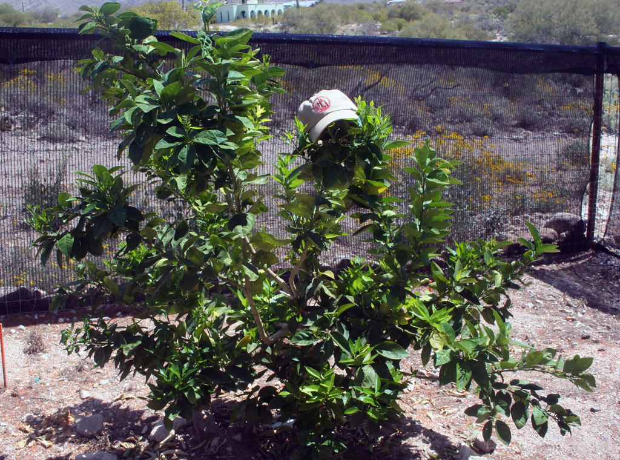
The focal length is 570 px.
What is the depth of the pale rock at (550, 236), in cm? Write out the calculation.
Edges: (540, 235), (559, 235)
Physical size ≈ 20.2 cm
Size in pixels = 559 - 540 = 19 px
Depth = focal length × physical size / size in pixels = 570 × 20.2 / 19 = 606.0 cm
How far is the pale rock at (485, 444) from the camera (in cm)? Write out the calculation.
Edges: (473, 439), (495, 449)
Physical size ≈ 12.7 cm
Size in pixels = √((495 - 473)² + (449 - 439)²) = 24 px
Depth = focal length × physical size / size in pixels = 570 × 12.7 / 24 = 301.6 cm
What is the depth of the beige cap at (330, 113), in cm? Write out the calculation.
Edges: (303, 123), (350, 99)
Physical size ≈ 21.0 cm
Size in pixels = √((350 - 303)² + (123 - 99)²) = 53 px
Depth = focal length × physical size / size in pixels = 570 × 21.0 / 53 = 225.8 cm
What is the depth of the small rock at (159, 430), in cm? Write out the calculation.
Edges: (163, 421), (149, 439)
Physical size ≈ 12.0 cm
Size in pixels = √((163 - 149)² + (439 - 421)²) = 23 px
Depth = focal length × physical size / size in pixels = 570 × 12.0 / 23 = 297.4 cm
